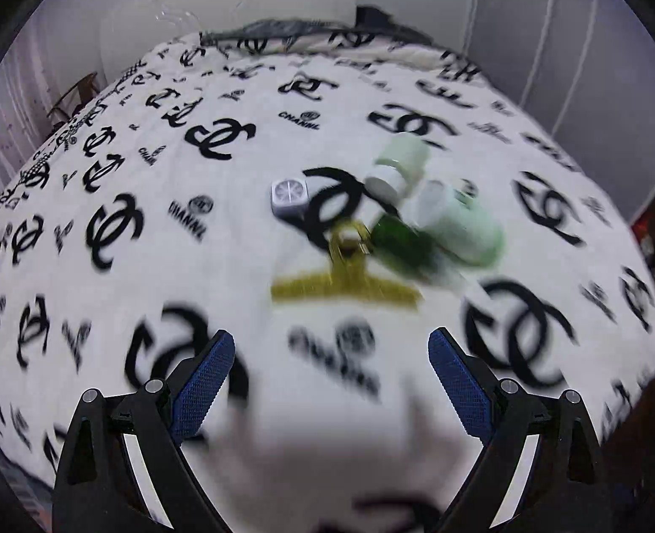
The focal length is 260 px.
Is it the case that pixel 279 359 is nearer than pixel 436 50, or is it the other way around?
pixel 279 359

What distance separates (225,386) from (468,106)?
1.677 ft

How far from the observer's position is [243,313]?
17.6cm

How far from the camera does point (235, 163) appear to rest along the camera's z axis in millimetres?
264

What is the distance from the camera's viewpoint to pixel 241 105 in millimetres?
341

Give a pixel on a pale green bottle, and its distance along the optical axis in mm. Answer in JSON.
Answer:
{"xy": [462, 230], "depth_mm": 174}

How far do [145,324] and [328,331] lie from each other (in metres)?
0.147

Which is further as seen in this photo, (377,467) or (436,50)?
(436,50)

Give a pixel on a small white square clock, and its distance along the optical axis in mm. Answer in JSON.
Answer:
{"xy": [289, 198], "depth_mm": 212}

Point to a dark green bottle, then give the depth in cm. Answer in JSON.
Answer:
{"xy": [401, 242], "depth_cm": 18.8}

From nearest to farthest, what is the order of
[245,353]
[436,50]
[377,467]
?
[377,467], [245,353], [436,50]

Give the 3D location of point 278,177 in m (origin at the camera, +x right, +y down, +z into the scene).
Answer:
(-0.049, -0.089, 0.247)

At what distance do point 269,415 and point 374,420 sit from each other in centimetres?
6.4

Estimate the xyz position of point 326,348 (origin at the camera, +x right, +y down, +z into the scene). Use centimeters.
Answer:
(-0.1, 5.3, 16.3)

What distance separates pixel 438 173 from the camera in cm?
25.0

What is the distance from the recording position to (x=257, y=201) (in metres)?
0.232

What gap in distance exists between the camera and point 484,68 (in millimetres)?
1392

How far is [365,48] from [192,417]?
2.404 ft

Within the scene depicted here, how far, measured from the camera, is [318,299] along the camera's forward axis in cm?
18.2

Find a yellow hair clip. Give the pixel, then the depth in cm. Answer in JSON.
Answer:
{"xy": [346, 281], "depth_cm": 18.7}

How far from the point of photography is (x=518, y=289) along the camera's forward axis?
7.05 inches
